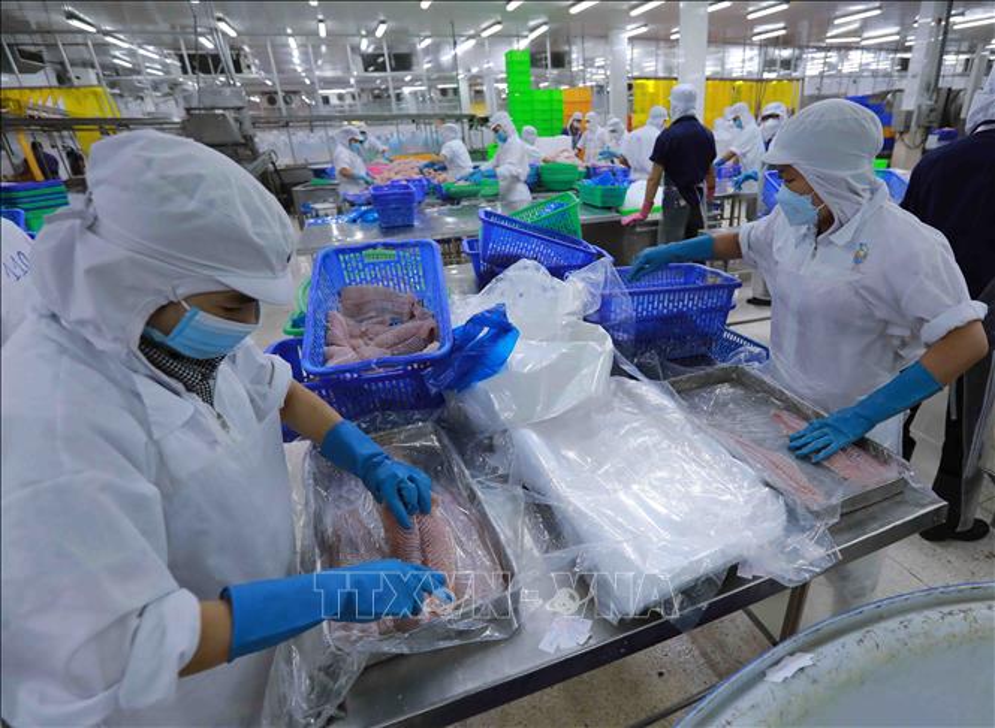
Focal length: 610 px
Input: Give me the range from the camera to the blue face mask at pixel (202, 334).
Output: The camera is 80.9 cm from the blue face mask at pixel (202, 334).
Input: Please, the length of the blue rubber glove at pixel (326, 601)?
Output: It comes to about 28.0 cm.
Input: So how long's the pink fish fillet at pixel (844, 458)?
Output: About 24.5 cm, I think.
